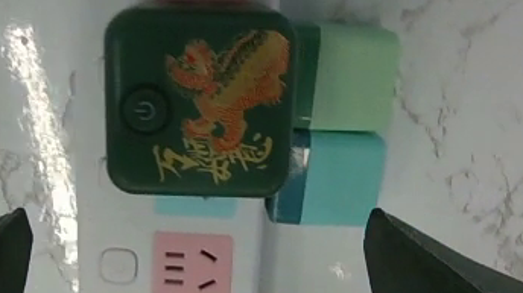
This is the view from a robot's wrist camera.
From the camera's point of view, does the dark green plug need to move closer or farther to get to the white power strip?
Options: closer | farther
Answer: farther
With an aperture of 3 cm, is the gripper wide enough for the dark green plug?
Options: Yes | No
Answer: No
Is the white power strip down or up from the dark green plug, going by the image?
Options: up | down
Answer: down
